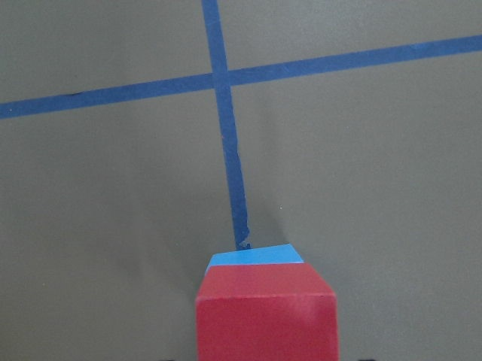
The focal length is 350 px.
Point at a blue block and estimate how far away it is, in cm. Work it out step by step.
Position in the image: (283, 253)
Opposite edges: (210, 261), (297, 253)
Span in pixels = sqrt((297 - 210)**2 + (261 - 253)**2) = 87 px
True span ~ 4.8 cm
Distance = focal length * true span / span in pixels = 350 * 4.8 / 87 = 19.3 cm
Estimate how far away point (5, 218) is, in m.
0.222
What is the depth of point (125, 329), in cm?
22.1
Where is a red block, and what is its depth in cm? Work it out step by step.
Position in the image: (261, 312)
Opposite edges: (196, 312), (336, 312)
Span in pixels = 336 - 196 = 140 px
True span ~ 5.0 cm
Distance = focal length * true span / span in pixels = 350 * 5.0 / 140 = 12.5 cm
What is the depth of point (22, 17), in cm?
22.0
